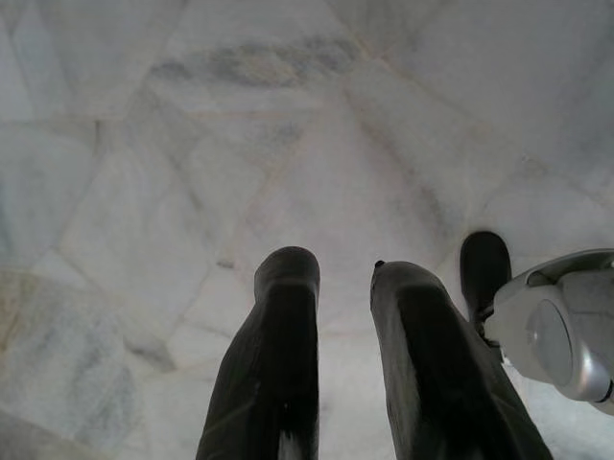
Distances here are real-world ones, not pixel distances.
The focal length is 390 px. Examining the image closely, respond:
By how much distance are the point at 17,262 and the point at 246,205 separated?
0.549 m

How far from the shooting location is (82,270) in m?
0.798

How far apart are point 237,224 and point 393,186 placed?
0.932 ft

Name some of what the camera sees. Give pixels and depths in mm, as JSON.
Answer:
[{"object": "marble floor", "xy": [288, 144], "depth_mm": 686}]

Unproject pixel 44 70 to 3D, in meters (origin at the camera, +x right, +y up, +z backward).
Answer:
(-0.580, 0.346, -0.851)

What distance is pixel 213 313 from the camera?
722 millimetres

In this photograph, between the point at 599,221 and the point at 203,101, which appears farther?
the point at 203,101

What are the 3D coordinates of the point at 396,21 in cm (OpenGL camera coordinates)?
(14.0, 33.7, -63.3)

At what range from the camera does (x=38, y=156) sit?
0.846 m

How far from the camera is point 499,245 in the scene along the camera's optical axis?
0.583 meters

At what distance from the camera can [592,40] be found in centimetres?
56.9

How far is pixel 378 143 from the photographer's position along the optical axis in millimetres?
646

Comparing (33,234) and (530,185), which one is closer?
(530,185)

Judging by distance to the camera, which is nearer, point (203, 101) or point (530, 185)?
point (530, 185)

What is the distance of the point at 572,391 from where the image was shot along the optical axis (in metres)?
0.262

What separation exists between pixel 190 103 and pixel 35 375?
660 mm

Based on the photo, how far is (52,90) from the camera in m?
0.844

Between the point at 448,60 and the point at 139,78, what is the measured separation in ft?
1.909
